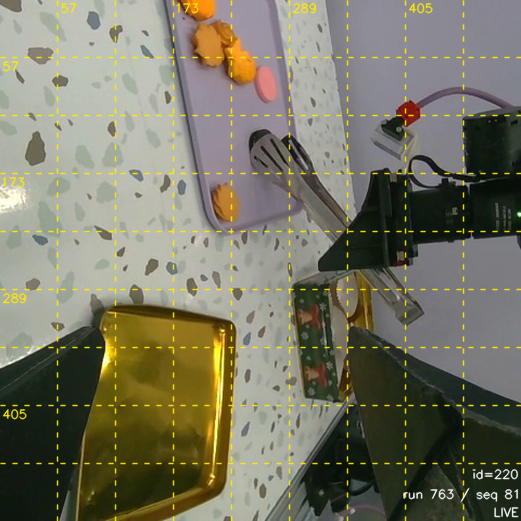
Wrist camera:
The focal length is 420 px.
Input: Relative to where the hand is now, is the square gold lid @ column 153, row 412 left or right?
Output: Confirmed: left.
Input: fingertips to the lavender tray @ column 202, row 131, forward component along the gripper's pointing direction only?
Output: Roughly 32.0 centimetres ahead of the tips.
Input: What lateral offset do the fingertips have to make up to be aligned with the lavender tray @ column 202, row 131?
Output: Should be 3.6 centimetres left.
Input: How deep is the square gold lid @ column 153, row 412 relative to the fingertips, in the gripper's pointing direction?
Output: 7.0 centimetres forward.
